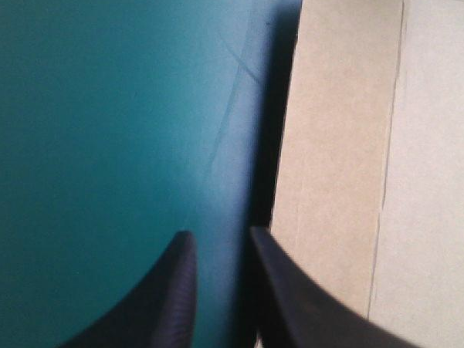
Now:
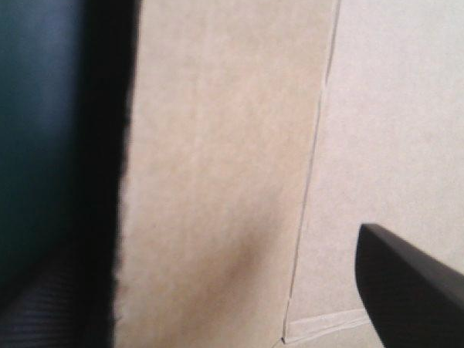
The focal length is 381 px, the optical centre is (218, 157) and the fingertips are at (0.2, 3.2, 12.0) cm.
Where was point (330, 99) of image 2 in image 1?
[386, 219]
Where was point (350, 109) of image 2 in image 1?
[401, 226]
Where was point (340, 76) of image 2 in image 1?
[392, 206]
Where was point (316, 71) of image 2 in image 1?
[373, 203]
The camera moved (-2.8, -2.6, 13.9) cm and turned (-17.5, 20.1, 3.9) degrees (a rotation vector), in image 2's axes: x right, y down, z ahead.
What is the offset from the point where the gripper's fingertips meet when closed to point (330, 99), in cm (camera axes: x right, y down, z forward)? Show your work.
Match in image 1: (386, 219)
Lens distortion: small
Corrected for the turn = (386, 219) rotated by (17.5, -20.1, -3.9) degrees = (242, 94)
Disparity in x = 242 - 330 = -88 px
Pixels from centre = 242 - 218 = 24 px
Depth = (focal length * move right - pixels from centre * move ahead) / disparity = (381 * (-2.8) - 24 * 13.9) / (-88) = (-1066.8 - 333.6) / (-88) = -1400.4 / (-88) = 15.9 cm
Right of the camera = (x - centre x) * depth / focal length = (330 - 218) * 15.9 / 381 = 4.7 cm
Down from the camera = (y - centre y) * depth / focal length = (99 - 157) * 15.9 / 381 = -2.4 cm
Offset = (right, down, depth) - fingertips = (4.7, -2.4, 15.9) - (0.2, 3.2, 12.0) = (4.5, -5.6, 3.9) cm
Between the fingers? no
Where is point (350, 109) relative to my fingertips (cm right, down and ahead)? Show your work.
Match in image 1: (401, 226)
Lens distortion: small
Corrected for the turn = (401, 226) rotated by (17.5, -20.1, -3.9) degrees = (254, 100)
Disparity in x = 254 - 350 = -96 px
Pixels from centre = 254 - 218 = 36 px
Depth = (focal length * move right - pixels from centre * move ahead) / disparity = (381 * (-2.8) - 36 * 13.9) / (-96) = (-1066.8 - 500.4) / (-96) = -1567.2 / (-96) = 16.3 cm
Right of the camera = (x - centre x) * depth / focal length = (350 - 218) * 16.3 / 381 = 5.6 cm
Down from the camera = (y - centre y) * depth / focal length = (109 - 157) * 16.3 / 381 = -2.1 cm
Offset = (right, down, depth) - fingertips = (5.6, -2.1, 16.3) - (0.2, 3.2, 12.0) = (5.4, -5.3, 4.3) cm
Between the fingers? no
